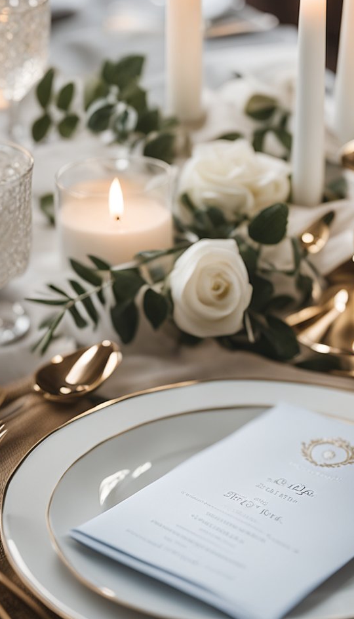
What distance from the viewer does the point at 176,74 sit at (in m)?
1.12

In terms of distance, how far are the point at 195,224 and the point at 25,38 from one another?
1.36 feet

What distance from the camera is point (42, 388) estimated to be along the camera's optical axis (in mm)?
789

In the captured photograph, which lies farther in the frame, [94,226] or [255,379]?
[94,226]

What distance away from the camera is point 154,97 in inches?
55.5

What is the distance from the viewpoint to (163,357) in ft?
2.86

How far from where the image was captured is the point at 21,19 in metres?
1.16

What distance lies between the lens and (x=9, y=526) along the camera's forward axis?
0.61m

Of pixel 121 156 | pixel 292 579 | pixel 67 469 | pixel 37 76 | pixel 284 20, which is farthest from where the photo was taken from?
pixel 284 20

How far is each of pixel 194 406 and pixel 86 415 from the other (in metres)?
0.09

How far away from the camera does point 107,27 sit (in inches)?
65.1

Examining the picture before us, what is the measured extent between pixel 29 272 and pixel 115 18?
2.74 ft

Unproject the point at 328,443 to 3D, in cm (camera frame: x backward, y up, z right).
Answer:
(-69, -10, 11)

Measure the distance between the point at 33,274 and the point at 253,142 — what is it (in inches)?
11.9

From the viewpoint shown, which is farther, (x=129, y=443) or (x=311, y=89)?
(x=311, y=89)

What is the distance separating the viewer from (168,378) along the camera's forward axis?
837 mm

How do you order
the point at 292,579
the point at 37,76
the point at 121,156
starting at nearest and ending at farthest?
the point at 292,579 < the point at 121,156 < the point at 37,76

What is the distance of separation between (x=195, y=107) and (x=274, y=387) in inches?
19.2

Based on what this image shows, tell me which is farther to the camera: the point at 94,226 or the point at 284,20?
the point at 284,20

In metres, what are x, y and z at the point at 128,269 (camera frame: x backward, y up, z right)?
(-0.84, 0.04, -0.04)

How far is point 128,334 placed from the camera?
2.75ft

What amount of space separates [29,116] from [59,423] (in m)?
0.64

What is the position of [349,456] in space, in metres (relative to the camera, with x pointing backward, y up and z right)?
(-0.68, -0.10, 0.12)
